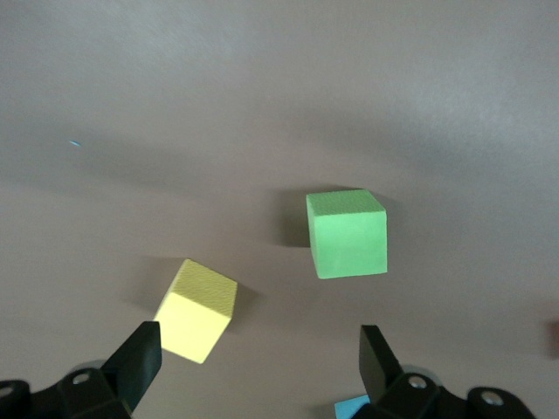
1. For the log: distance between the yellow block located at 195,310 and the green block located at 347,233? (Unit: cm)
15.1 cm
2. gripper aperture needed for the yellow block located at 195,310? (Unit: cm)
6.3 cm
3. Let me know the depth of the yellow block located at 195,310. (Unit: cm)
30.4 cm
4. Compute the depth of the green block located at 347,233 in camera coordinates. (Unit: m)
0.277 m
